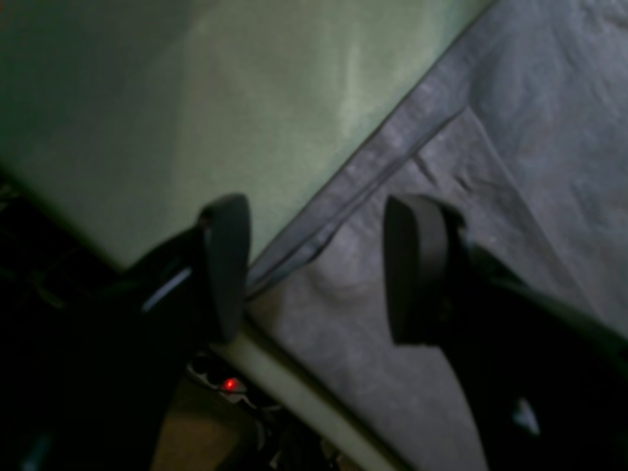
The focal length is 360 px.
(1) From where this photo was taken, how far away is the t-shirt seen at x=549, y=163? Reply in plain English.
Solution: Estimated at 8.4 inches.
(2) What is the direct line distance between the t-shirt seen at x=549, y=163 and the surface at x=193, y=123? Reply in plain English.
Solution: They're about 8.1 inches apart.
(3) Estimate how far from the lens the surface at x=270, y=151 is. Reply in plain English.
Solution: Depth: 6.8 inches.
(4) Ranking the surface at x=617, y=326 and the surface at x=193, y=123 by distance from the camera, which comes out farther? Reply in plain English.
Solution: It would be the surface at x=617, y=326.
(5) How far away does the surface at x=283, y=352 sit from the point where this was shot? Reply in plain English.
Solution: Roughly 6.6 inches.
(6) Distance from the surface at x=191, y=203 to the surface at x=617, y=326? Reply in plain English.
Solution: Estimated: 10.5 inches.
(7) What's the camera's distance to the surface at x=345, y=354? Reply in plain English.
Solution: The surface at x=345, y=354 sits about 6.8 inches away.
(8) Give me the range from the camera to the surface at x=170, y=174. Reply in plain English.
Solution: It's 6.3 inches away.
